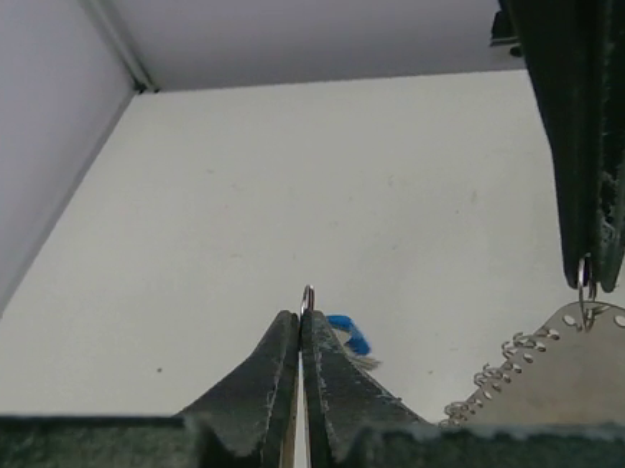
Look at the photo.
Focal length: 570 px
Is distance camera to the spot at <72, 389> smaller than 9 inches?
no

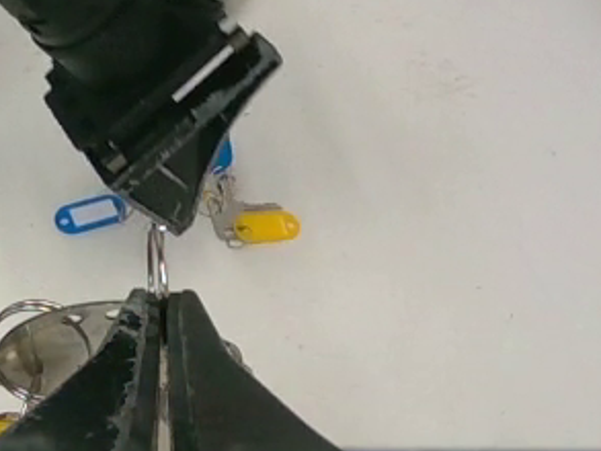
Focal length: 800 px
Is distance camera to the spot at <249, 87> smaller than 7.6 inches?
no

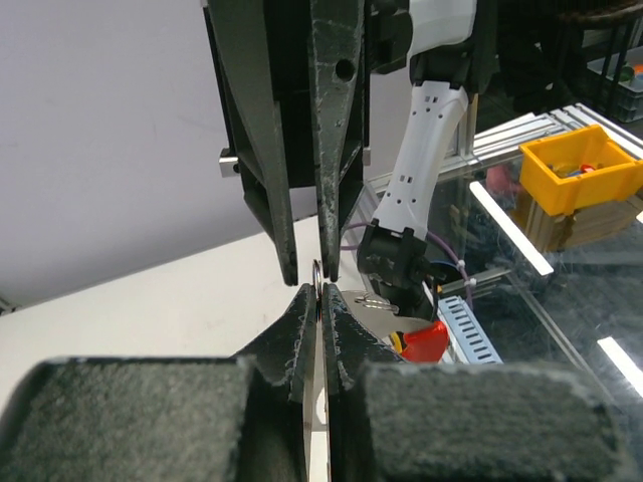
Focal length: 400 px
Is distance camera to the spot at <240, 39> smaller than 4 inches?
no

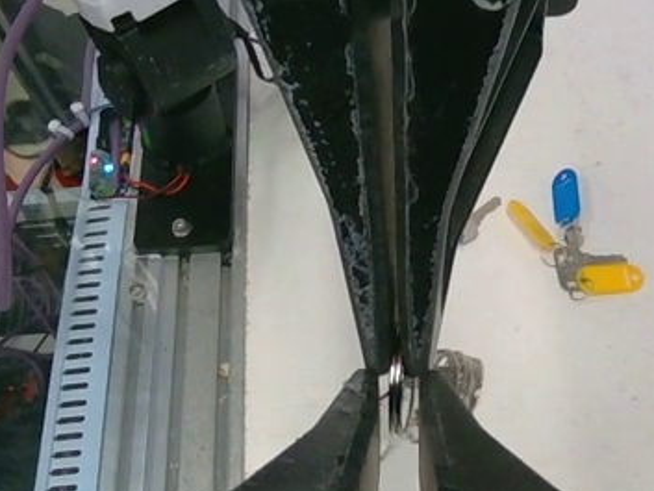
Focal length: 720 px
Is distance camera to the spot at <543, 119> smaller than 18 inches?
no

